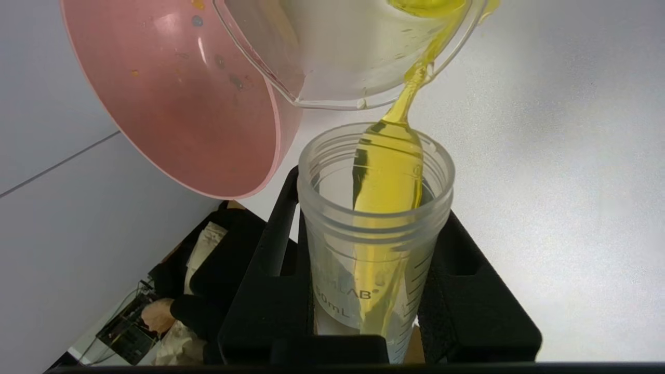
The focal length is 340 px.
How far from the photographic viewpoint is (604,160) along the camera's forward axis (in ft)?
0.58

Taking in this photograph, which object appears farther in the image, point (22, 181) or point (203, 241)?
point (203, 241)

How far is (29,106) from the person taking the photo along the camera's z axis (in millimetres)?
268

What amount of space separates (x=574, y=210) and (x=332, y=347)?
20.6 centimetres

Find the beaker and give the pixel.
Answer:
(332, 78)

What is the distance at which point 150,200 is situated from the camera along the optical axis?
0.52 metres

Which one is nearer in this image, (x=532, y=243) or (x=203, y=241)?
(x=532, y=243)

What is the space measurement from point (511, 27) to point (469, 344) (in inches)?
6.32

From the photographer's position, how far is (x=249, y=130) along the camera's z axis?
251 millimetres

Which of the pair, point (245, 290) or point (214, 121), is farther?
point (214, 121)

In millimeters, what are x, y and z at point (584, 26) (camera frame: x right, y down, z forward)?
(116, -72, 151)

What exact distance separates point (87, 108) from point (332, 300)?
13.32 inches

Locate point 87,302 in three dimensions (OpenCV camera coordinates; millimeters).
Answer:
(-383, 187, 526)

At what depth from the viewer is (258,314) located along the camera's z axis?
0.07 meters

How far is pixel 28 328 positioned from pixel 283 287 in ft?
1.80

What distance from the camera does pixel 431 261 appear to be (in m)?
0.09

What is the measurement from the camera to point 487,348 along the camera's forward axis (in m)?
0.06

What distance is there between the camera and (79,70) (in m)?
0.29
